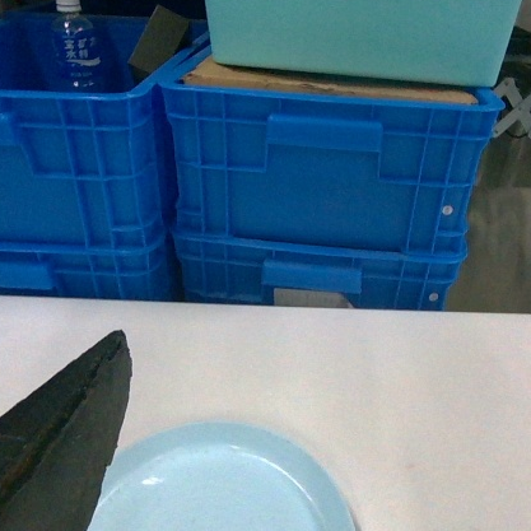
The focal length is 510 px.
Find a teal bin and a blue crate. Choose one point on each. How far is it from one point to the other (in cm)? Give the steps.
Teal bin: pixel (361, 18), depth ~ 49.4 cm
Blue crate: pixel (330, 171), depth ~ 49.3 cm
Difference across the image ~ 15.2 cm
Depth difference = 49.4 - 49.3 = 0.1 cm
Straight-line distance = sqrt(difference across the image**2 + depth difference**2) = sqrt(15.2**2 + 0.1**2) = 15.2 cm
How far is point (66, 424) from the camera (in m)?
0.076
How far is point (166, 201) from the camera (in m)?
0.533
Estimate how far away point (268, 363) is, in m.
0.456
